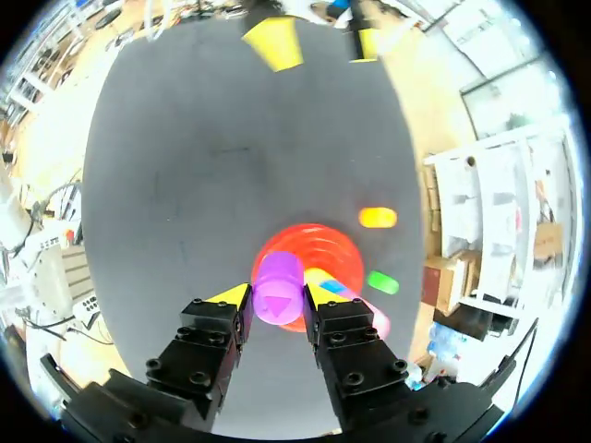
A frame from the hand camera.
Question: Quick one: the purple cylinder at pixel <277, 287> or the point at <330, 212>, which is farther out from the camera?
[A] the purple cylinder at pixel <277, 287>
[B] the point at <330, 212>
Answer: [B]

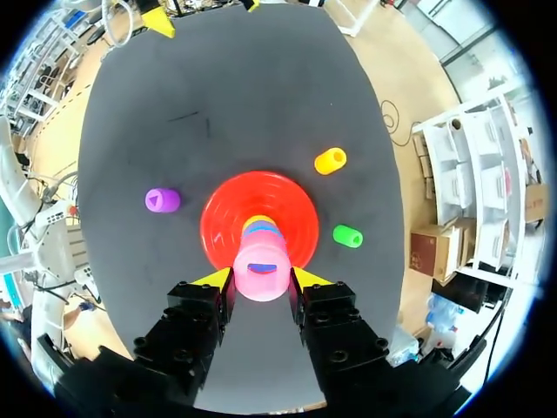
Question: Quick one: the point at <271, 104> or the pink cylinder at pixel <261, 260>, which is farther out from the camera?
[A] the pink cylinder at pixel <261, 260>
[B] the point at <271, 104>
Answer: [B]

